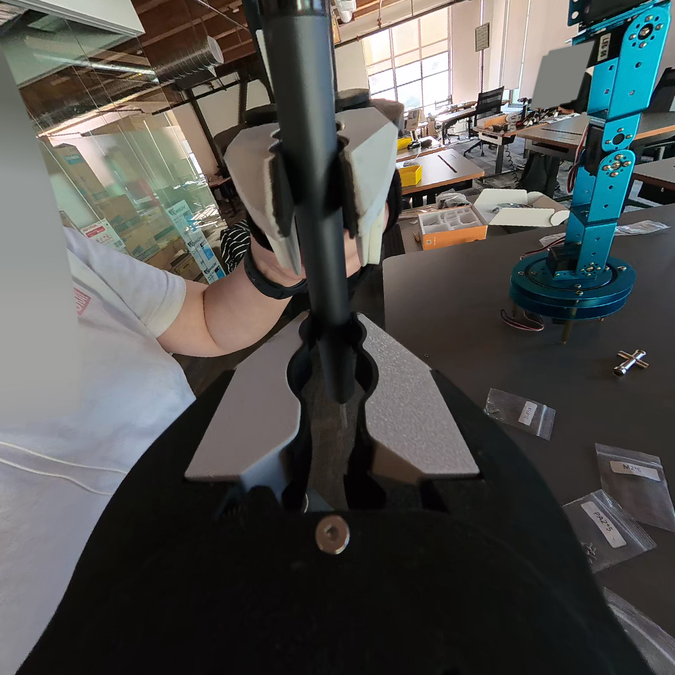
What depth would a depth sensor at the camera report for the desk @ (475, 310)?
Around 45.5 centimeters
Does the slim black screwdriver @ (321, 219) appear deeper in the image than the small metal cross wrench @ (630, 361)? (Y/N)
N
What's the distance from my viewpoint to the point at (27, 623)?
Around 14.0 centimeters
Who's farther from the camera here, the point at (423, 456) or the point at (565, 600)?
The point at (423, 456)
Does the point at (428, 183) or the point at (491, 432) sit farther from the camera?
The point at (428, 183)
